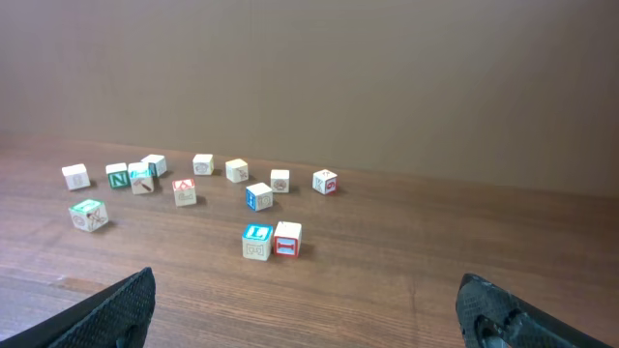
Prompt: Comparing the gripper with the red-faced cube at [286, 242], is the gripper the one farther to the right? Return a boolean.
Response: true

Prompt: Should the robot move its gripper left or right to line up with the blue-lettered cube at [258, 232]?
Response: left

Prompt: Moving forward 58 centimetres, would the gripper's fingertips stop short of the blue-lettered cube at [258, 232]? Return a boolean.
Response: false

